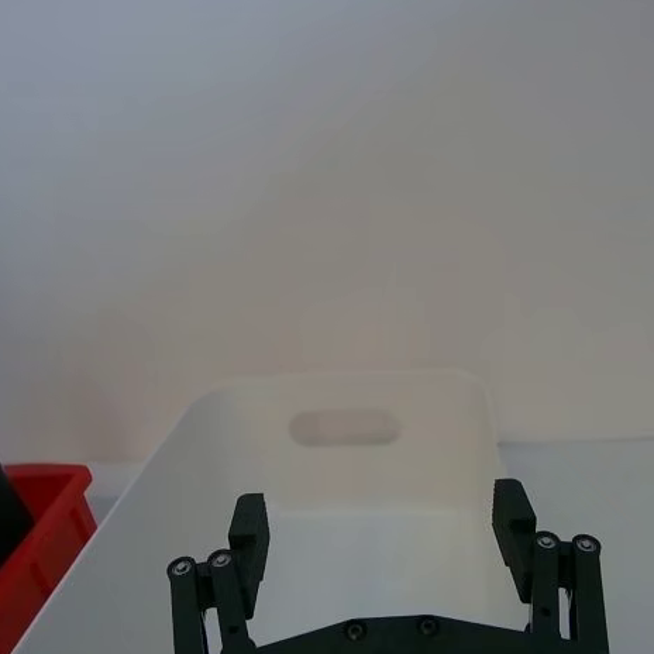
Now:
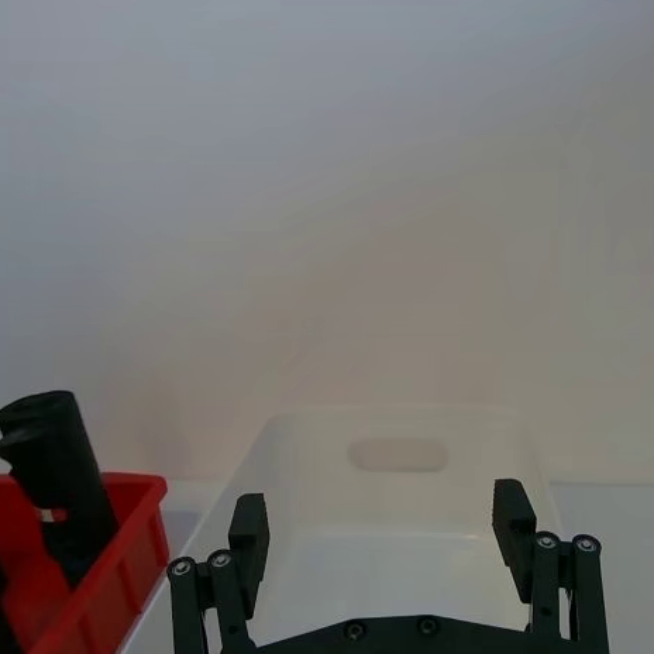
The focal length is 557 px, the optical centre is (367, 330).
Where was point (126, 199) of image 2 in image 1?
[15, 153]
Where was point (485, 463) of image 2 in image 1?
[439, 431]
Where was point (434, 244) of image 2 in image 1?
[372, 188]
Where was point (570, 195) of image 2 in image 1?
[522, 122]
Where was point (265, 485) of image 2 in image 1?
[194, 471]
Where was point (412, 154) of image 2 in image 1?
[337, 82]
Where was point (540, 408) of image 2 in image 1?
[502, 365]
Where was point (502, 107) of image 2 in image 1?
[438, 19]
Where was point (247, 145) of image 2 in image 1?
[145, 82]
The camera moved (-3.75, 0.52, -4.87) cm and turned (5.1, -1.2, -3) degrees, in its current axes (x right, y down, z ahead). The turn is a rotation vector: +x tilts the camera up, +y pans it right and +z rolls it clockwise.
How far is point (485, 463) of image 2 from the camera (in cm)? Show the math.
In image 1: (439, 431)
Lens distortion: small
Without the rotation = (439, 431) rotated by (-5.1, 1.2, 3) degrees = (446, 488)
Shift in x = 446 - 485 = -39 px
Pixels from centre = 446 - 367 = 79 px
Depth = (focal length * move right - pixels from centre * move ahead) / shift = (557 * (-3.75) - 79 * (-4.87)) / (-39) = (-2088.75 - (-384.73)) / (-39) = -1704.02 / (-39) = 43.7 cm
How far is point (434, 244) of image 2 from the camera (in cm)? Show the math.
In image 1: (372, 188)
Lens distortion: small
Without the rotation = (372, 188) rotated by (-5.1, 1.2, 3) degrees = (389, 240)
Shift in x = 389 - 434 = -45 px
Pixels from centre = 389 - 367 = 22 px
Depth = (focal length * move right - pixels from centre * move ahead) / shift = (557 * (-3.75) - 22 * (-4.87)) / (-45) = (-2088.75 - (-107.14)) / (-45) = -1981.61 / (-45) = 44.0 cm
